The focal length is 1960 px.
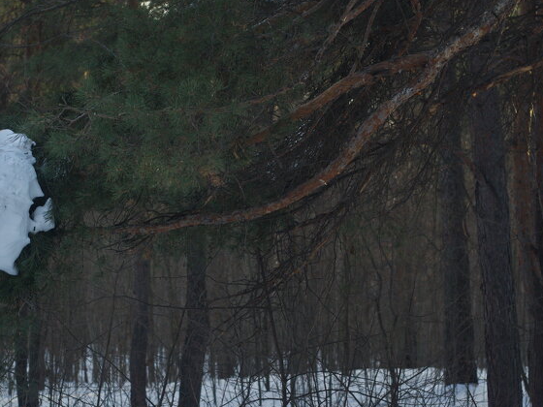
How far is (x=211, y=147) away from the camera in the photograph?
1019cm

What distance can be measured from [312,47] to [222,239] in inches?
77.1

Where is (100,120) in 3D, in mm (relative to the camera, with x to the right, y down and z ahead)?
(-884, -428, 10147)

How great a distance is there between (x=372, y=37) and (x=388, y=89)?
1.34 feet

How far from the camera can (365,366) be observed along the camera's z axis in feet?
40.5

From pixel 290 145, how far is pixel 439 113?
4.21 feet

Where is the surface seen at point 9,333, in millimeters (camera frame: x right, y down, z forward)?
(-1401, 697, 10485)

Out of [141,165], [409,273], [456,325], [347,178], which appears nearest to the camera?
[141,165]

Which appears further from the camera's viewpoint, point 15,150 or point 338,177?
point 338,177

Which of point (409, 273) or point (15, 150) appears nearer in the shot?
point (15, 150)

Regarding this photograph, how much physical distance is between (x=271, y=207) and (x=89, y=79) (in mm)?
1394

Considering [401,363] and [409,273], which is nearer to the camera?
[401,363]

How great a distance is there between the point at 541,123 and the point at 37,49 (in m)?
6.61

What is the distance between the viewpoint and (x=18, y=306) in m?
10.7

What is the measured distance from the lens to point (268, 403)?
1202 inches

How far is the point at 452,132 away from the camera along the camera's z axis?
47.9 ft

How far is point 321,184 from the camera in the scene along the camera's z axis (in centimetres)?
1188

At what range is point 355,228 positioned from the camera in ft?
48.8

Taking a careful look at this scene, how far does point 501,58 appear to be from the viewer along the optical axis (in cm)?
1248

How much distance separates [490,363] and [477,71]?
4850 millimetres

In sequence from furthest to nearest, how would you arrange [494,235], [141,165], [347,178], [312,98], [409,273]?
[409,273] → [494,235] → [347,178] → [312,98] → [141,165]

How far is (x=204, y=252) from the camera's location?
14.7m

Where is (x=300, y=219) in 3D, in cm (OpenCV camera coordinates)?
(24, 14, 1664)
